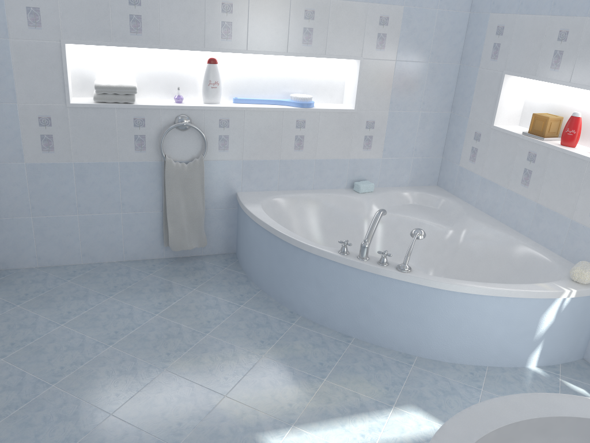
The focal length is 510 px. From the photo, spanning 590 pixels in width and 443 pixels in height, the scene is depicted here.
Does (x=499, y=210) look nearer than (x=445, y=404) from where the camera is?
No

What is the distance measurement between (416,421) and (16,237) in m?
2.47

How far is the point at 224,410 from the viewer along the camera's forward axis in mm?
2157

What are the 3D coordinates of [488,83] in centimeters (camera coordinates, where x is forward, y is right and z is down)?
(328, 125, -89)

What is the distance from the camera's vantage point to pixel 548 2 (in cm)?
280

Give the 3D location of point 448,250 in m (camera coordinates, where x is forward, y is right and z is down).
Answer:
(3.29, 0.99, 0.19)

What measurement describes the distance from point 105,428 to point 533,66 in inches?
113

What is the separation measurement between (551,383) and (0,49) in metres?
3.26

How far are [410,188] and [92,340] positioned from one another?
237 centimetres

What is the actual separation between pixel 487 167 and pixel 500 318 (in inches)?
47.9

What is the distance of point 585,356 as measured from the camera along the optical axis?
269 centimetres

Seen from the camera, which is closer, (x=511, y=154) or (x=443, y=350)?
(x=443, y=350)

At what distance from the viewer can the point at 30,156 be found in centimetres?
290

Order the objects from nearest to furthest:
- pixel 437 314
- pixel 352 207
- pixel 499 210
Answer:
pixel 437 314
pixel 499 210
pixel 352 207

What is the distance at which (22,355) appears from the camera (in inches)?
93.9

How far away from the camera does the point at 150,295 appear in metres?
2.96

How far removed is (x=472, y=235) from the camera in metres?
3.19

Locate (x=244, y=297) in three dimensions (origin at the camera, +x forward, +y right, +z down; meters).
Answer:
(3.02, -0.30, 0.45)

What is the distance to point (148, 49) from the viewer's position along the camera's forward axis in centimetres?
306

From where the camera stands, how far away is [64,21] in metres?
2.70

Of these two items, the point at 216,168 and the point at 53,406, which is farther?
the point at 216,168

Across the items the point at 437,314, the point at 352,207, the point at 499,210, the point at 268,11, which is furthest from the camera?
the point at 352,207

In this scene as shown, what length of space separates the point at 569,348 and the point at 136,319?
7.40 ft
